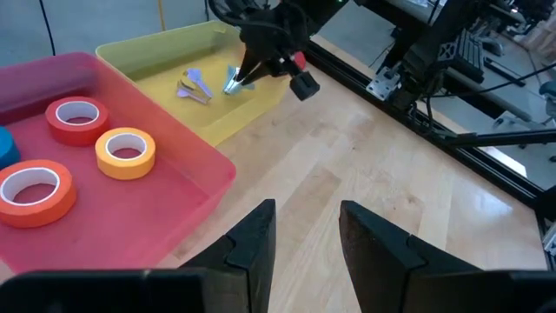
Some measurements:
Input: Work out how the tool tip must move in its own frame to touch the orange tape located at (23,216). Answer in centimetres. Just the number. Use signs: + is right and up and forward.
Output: (-23.7, -7.5, 11.7)
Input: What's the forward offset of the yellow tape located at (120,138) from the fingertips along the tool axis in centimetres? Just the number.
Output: 22.5
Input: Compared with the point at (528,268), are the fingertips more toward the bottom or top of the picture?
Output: top
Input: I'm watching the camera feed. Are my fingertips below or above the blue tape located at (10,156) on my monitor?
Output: below
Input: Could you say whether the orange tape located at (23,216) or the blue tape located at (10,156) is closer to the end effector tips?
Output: orange tape
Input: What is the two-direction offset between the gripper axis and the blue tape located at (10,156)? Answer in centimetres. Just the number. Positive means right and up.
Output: (-28.4, -3.8)
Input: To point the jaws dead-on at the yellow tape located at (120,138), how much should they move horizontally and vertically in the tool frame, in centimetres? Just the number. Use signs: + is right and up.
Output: (-20.2, -3.5)
